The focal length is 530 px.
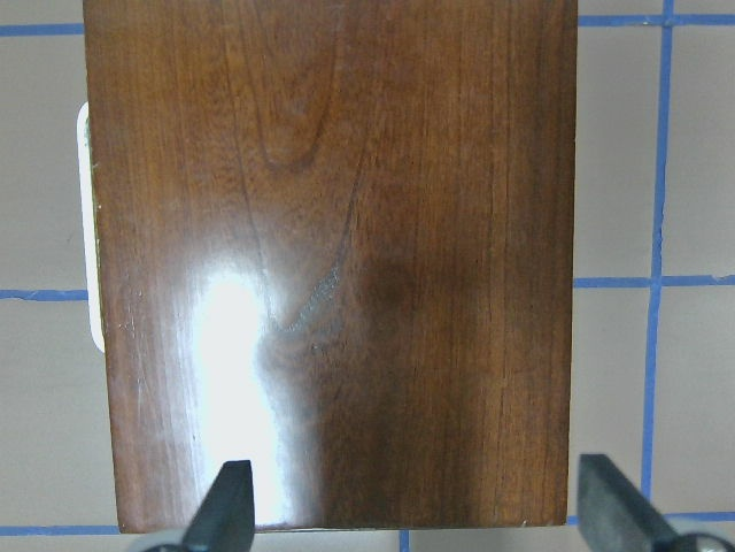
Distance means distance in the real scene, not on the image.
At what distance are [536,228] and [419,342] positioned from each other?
89 mm

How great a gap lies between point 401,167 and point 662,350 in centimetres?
37.4

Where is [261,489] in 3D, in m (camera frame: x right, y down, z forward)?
(-0.062, 0.120, 0.304)

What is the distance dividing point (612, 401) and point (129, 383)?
43.7 centimetres

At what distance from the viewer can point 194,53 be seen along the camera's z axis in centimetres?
28.0

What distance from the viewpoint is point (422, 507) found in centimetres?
30.6

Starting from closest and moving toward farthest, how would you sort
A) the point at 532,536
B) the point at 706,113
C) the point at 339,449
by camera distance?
the point at 339,449
the point at 706,113
the point at 532,536

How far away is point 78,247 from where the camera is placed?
50.0 centimetres

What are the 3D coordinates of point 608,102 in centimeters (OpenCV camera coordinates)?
(21.9, -16.1, 49.1)

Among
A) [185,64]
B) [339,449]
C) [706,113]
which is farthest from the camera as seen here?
[706,113]

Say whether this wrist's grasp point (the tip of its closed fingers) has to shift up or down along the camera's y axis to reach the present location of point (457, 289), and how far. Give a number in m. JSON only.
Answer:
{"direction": "up", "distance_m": 0.051}

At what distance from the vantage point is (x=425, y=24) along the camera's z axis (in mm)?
279

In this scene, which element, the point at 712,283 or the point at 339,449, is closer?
the point at 339,449

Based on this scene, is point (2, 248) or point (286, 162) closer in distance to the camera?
point (286, 162)

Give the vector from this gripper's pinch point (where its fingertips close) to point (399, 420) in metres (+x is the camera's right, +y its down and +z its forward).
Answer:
(0.004, 0.023, 0.141)

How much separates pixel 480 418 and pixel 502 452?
0.024 m

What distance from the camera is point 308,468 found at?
0.995ft

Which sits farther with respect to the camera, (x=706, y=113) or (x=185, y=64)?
(x=706, y=113)

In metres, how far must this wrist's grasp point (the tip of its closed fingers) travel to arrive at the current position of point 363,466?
0.152

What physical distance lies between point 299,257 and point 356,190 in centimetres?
4.8

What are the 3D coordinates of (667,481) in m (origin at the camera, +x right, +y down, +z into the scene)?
(0.297, 0.203, 0.530)

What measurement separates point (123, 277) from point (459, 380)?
7.63 inches

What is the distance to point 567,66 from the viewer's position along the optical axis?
281 millimetres

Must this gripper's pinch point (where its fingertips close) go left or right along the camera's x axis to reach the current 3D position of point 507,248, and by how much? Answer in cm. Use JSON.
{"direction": "right", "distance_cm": 6.2}

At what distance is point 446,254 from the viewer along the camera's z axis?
0.291 meters

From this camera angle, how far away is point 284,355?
11.67 inches

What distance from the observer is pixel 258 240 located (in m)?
0.290
